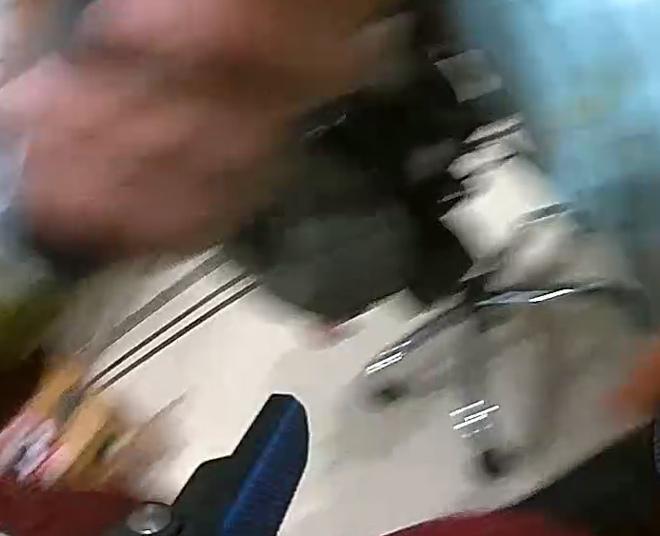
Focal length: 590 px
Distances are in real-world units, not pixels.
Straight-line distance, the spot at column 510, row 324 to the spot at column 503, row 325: 0.6in.
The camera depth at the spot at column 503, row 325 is 44.8in.
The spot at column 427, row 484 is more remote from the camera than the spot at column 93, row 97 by 36.7in.
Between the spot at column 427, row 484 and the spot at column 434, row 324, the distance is 13.4in.
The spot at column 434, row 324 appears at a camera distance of 47.6in.
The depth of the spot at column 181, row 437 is 65.6in.
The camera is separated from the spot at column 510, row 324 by 44.3in.
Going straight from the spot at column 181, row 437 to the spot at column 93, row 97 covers 67.1in.
